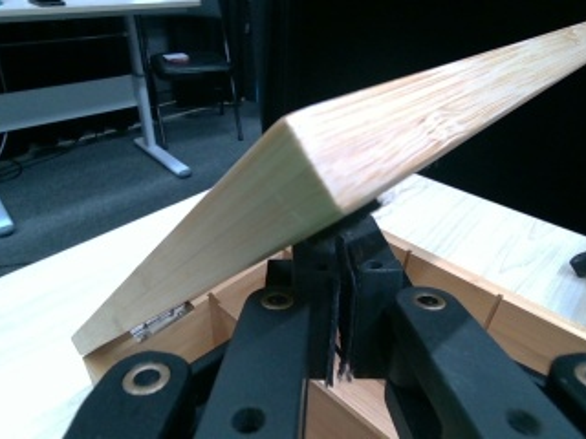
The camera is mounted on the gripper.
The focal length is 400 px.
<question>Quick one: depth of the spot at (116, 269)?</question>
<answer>38.5 cm</answer>
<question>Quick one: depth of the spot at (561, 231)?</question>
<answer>46.3 cm</answer>
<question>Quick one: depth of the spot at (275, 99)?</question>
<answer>144.3 cm</answer>
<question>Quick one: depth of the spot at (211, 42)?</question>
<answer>246.3 cm</answer>
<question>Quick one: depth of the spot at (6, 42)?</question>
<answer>171.4 cm</answer>
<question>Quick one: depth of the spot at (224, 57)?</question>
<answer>212.4 cm</answer>
